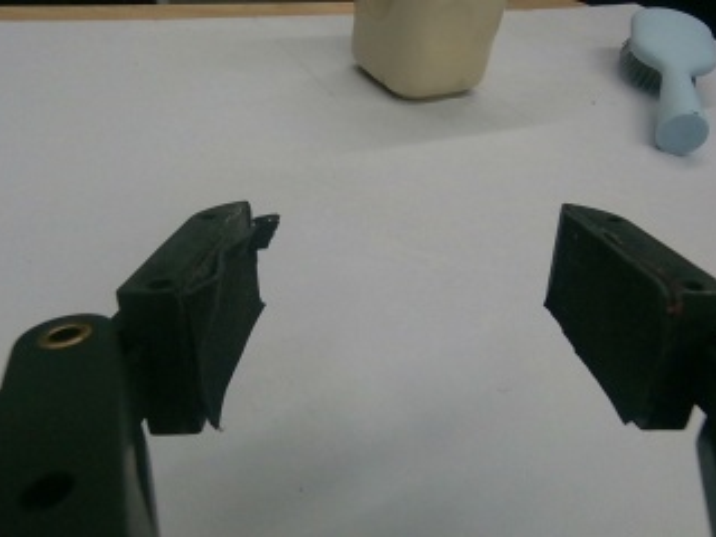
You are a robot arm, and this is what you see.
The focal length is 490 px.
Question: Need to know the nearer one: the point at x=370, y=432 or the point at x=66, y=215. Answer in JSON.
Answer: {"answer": "point at x=370, y=432"}

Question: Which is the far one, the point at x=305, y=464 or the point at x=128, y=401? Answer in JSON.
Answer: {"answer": "point at x=305, y=464"}

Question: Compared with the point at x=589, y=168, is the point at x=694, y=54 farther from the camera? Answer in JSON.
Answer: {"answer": true}

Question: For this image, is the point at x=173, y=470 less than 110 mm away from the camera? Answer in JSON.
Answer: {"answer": false}

